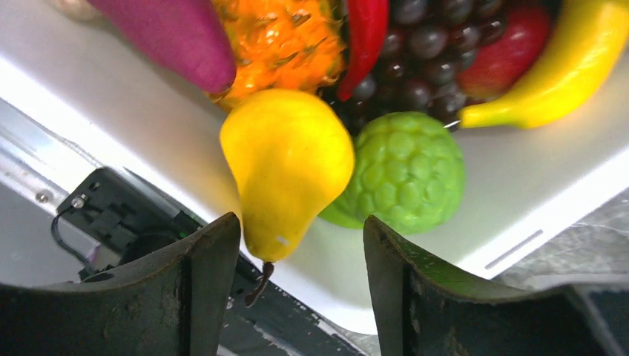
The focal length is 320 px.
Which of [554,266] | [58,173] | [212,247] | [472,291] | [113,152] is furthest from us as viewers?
[554,266]

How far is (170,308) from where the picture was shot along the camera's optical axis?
7.5 centimetres

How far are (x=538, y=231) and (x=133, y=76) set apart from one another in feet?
0.794

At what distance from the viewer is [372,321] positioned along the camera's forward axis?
199mm

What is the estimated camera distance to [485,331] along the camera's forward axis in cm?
4.6

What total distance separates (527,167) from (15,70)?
25.9cm

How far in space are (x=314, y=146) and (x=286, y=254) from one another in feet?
0.175

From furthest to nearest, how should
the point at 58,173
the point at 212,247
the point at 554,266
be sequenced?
the point at 554,266 → the point at 58,173 → the point at 212,247

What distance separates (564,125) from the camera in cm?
19.3

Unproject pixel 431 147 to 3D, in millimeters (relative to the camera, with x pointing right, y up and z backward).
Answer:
(62, 17, -167)

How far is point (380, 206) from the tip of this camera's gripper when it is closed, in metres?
0.047

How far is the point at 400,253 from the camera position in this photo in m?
0.093

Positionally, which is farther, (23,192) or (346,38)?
(23,192)

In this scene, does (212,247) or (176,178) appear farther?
(176,178)

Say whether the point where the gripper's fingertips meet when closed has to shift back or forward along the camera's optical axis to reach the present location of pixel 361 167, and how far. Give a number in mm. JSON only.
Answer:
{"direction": "forward", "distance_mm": 26}

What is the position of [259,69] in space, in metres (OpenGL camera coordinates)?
(-0.029, 0.059, -0.170)

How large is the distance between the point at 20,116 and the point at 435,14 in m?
0.329

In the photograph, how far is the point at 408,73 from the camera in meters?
0.196

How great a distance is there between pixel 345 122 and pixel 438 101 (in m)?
0.067

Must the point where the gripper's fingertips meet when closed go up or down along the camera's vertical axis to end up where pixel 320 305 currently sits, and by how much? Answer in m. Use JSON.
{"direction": "down", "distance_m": 0.057}

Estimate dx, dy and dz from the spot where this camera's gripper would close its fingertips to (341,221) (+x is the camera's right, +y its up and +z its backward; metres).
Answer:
(0.027, -0.013, -0.091)

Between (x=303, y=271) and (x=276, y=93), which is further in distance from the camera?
(x=303, y=271)

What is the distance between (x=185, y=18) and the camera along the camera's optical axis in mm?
125

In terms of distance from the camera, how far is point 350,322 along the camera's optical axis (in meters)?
0.198

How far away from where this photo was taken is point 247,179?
0.149m

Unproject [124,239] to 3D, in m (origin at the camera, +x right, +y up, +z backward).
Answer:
(-0.190, -0.059, -0.318)

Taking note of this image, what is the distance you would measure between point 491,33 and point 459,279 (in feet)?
0.562
